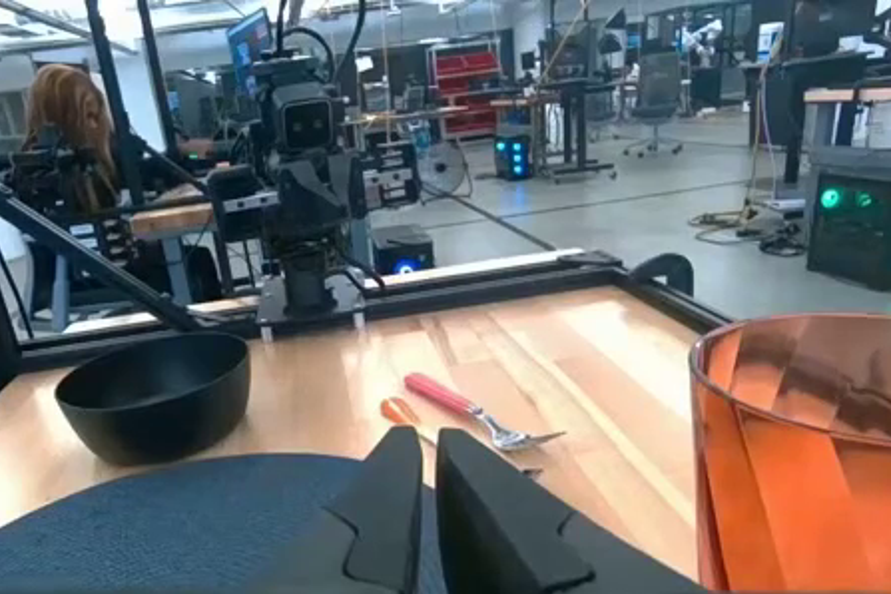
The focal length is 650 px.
Input: Is the separation between the cup at (854, 405) and the tool tip below 31 cm? Answer yes or no.
Output: yes
